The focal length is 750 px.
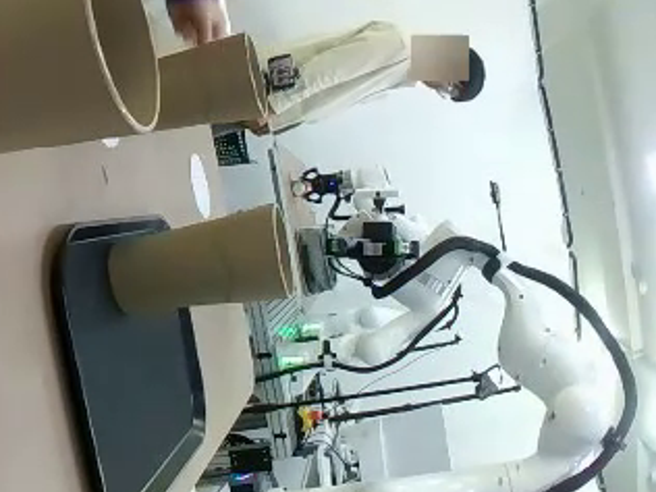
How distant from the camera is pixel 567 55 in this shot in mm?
4191

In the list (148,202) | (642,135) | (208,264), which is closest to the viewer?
(208,264)

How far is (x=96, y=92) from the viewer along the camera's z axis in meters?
0.262

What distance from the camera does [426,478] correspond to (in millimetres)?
1085

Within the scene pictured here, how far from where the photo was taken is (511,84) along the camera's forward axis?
371.1 centimetres

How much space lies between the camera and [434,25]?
3639 millimetres

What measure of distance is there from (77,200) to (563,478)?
2.673 feet

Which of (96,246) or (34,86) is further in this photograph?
(96,246)

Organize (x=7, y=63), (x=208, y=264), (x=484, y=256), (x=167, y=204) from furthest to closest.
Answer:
(x=484, y=256), (x=167, y=204), (x=208, y=264), (x=7, y=63)

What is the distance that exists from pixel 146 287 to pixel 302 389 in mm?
2171

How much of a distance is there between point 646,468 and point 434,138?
7.274 ft

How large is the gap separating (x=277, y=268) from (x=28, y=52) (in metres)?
0.391

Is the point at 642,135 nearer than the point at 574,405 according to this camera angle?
No

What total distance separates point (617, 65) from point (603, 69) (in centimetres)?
23.0

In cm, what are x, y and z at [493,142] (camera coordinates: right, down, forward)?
(84.0, -51.9, 372.6)

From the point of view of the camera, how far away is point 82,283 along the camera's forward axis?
0.586m

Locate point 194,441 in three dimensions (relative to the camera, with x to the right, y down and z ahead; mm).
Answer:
(-146, 219, 813)

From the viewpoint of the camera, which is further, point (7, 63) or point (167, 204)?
point (167, 204)

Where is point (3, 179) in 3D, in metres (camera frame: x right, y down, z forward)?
(-0.221, -0.048, 0.482)

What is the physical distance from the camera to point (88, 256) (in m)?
0.609

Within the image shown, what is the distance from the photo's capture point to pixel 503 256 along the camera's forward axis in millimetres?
1281

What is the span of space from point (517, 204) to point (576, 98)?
88.6 cm

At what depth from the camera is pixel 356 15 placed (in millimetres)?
3592
